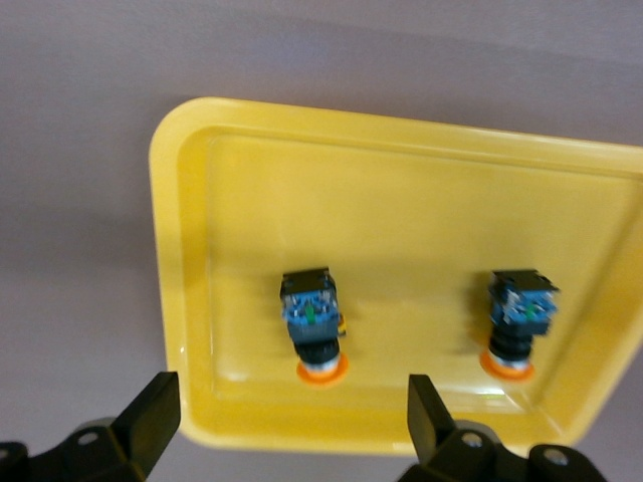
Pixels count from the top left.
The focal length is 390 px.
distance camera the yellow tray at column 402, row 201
0.251 meters.
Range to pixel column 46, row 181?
That's 0.235 meters.
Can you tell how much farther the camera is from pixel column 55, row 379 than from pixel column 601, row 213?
Roughly 0.045 meters farther from the camera.
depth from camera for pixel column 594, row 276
Roughly 0.284 meters from the viewpoint.
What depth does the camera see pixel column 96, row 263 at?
It's about 0.262 meters away.
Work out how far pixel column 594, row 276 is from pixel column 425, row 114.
0.181 meters or so.
